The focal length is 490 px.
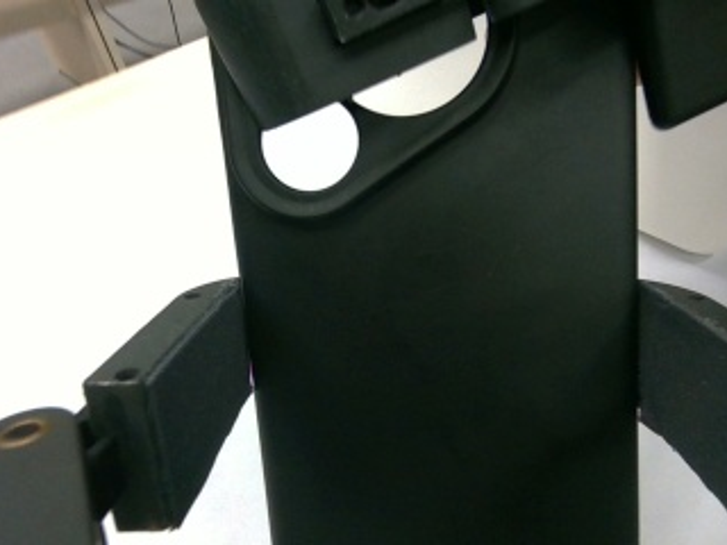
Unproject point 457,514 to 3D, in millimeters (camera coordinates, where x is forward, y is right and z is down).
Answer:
(92, 18, 46)

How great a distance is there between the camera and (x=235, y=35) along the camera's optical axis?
0.08 metres

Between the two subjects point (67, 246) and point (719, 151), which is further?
point (67, 246)

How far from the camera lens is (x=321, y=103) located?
80 millimetres

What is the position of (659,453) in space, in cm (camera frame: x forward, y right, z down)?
(18.0, 11.3, 6.9)

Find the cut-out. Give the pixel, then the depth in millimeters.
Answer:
[435,87], 292 millimeters

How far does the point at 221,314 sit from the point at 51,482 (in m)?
0.04

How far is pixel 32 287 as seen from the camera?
0.834 feet

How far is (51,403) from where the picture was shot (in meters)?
0.21

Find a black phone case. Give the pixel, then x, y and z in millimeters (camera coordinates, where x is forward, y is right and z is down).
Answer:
[448,341], at (87, 15, 12)

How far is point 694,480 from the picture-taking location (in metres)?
0.17

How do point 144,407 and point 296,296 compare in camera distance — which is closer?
point 144,407

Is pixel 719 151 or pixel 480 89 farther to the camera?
pixel 719 151

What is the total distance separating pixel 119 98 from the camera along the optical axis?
1.370ft

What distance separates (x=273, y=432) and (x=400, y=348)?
30 mm

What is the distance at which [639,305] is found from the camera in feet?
0.28

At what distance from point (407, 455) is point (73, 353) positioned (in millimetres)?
192

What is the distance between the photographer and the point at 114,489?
67mm

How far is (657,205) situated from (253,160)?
0.728ft
